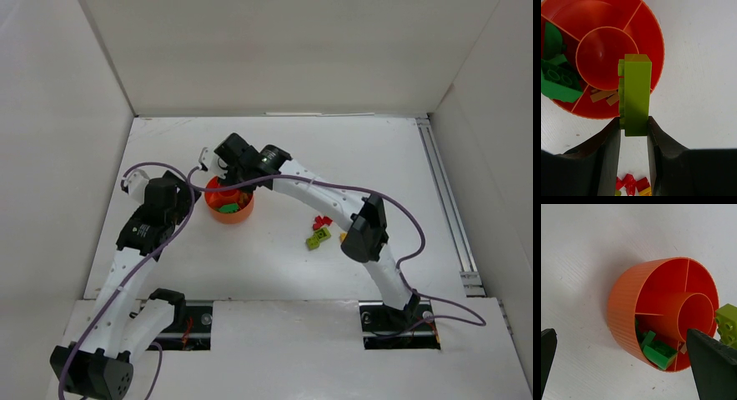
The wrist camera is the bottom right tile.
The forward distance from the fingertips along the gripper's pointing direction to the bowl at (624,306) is 88 mm.
